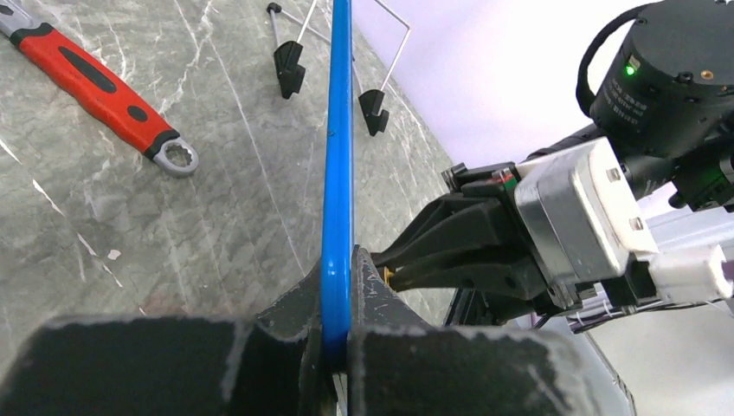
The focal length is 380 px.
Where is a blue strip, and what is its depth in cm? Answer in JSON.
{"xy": [338, 237], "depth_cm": 7.9}
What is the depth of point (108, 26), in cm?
30.7
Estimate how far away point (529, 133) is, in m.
0.689
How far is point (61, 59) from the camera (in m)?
0.250
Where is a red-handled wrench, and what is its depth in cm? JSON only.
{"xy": [108, 99], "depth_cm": 26.1}
